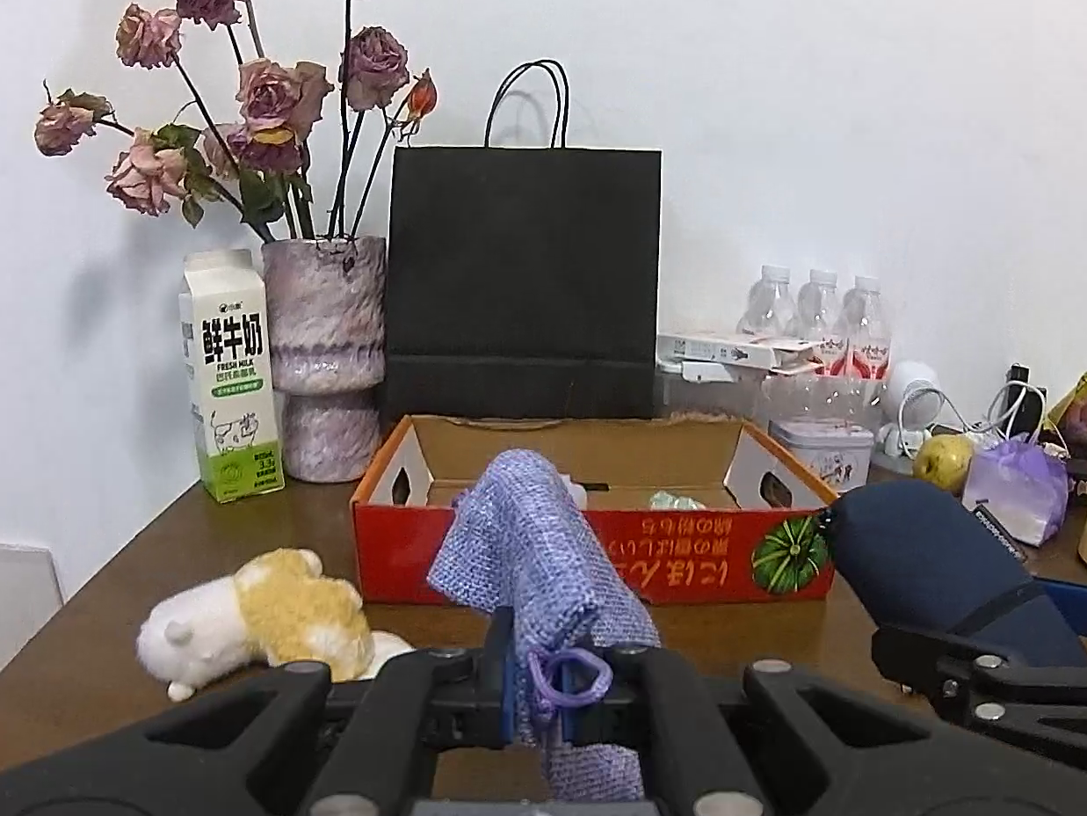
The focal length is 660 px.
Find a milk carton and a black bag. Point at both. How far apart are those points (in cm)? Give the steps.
Milk carton: at (228, 375), depth ~ 54.8 cm
Black bag: at (523, 279), depth ~ 58.5 cm
Gap in the image plane ~ 28.2 cm
Depth gap = 58.5 - 54.8 = 3.7 cm
Straight-line distance = sqrt(gap in the image plane**2 + depth gap**2) = sqrt(28.2**2 + 3.7**2) = 28.4 cm
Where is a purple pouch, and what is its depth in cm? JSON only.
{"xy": [541, 578], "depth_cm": 12.9}
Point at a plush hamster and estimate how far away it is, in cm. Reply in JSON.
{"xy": [259, 622], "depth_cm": 30.9}
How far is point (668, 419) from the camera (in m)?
0.616
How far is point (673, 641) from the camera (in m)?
0.381
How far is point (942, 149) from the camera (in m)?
0.648
